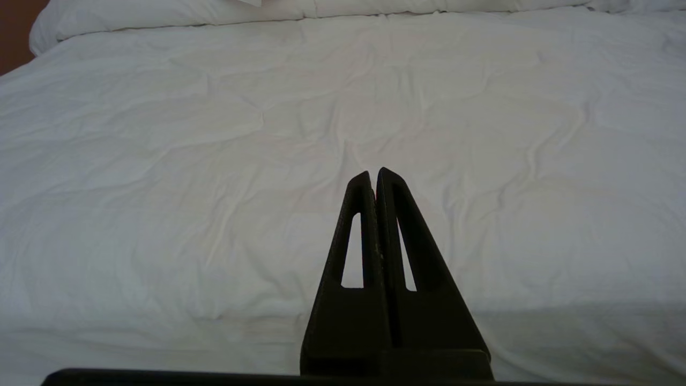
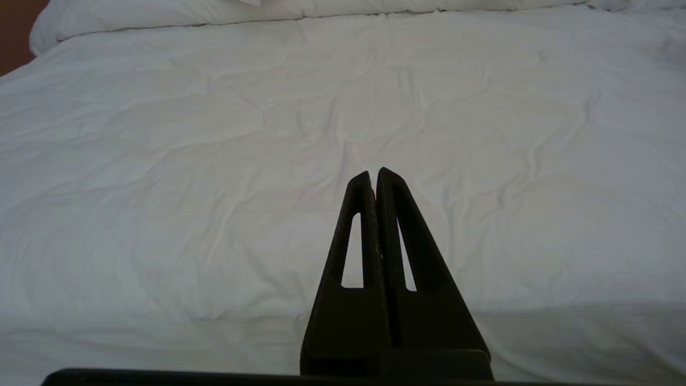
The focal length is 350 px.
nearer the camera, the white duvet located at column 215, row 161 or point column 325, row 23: The white duvet located at column 215, row 161
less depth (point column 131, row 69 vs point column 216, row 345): Point column 216, row 345
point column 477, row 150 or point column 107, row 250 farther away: Point column 477, row 150
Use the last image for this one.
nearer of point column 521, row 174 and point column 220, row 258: Point column 220, row 258
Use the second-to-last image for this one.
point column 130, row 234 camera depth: 17.5 inches
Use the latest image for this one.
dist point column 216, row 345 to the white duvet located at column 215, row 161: 10.9 inches
